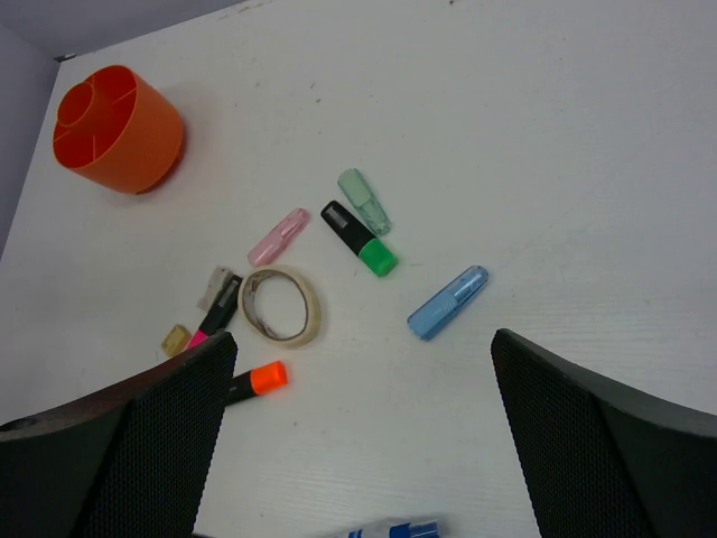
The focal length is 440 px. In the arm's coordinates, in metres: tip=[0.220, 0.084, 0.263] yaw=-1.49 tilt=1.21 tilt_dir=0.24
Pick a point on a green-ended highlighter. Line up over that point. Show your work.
Green-ended highlighter: pixel (354, 234)
Spot straight below the gripper: (486, 380)
Error right in the image ≈ -0.118 m
Error up in the image ≈ 0.147 m
Image right, in the arm's axes = (cos(yaw), sin(yaw)) = (cos(-1.49), sin(-1.49)) = (0.081, -0.997)
Image up, in the arm's axes = (-sin(yaw), cos(yaw)) = (0.997, 0.081)
Move = error right × image right + error up × image up = -0.118 × (0.081, -0.997) + 0.147 × (0.997, 0.081) = (0.137, 0.130) m
Goal = tip + move = (0.220, 0.084) + (0.137, 0.130) = (0.357, 0.214) m
Length of the move = √(0.137² + 0.130²) = 0.189 m
Lined up to begin with (within 0.02 m)? 0.189 ≥ 0.02, so no
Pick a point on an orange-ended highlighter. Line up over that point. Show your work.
Orange-ended highlighter: pixel (267, 378)
Spot straight below the gripper: (486, 380)
Error right in the image ≈ -0.211 m
Error up in the image ≈ 0.007 m
Image right, in the arm's axes = (cos(yaw), sin(yaw)) = (cos(-1.49), sin(-1.49)) = (0.081, -0.997)
Image up, in the arm's axes = (-sin(yaw), cos(yaw)) = (0.997, 0.081)
Move = error right × image right + error up × image up = -0.211 × (0.081, -0.997) + 0.007 × (0.997, 0.081) = (-0.010, 0.211) m
Goal = tip + move = (0.220, 0.084) + (-0.010, 0.211) = (0.210, 0.295) m
Length of the move = √((-0.010)² + 0.211²) = 0.211 m
Lined up to begin with (within 0.02 m)? 0.211 ≥ 0.02, so no
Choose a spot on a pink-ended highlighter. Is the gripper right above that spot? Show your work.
Pink-ended highlighter: pixel (277, 240)
Spot straight below the gripper: (486, 380)
Error right in the image ≈ -0.213 m
Error up in the image ≈ 0.157 m
Image right, in the arm's axes = (cos(yaw), sin(yaw)) = (cos(-1.49), sin(-1.49)) = (0.081, -0.997)
Image up, in the arm's axes = (-sin(yaw), cos(yaw)) = (0.997, 0.081)
Move = error right × image right + error up × image up = -0.213 × (0.081, -0.997) + 0.157 × (0.997, 0.081) = (0.139, 0.225) m
Goal = tip + move = (0.220, 0.084) + (0.139, 0.225) = (0.359, 0.309) m
Length of the move = √(0.139² + 0.225²) = 0.264 m
Lined up (within 0.02 m)? 0.264 ≥ 0.02, so no
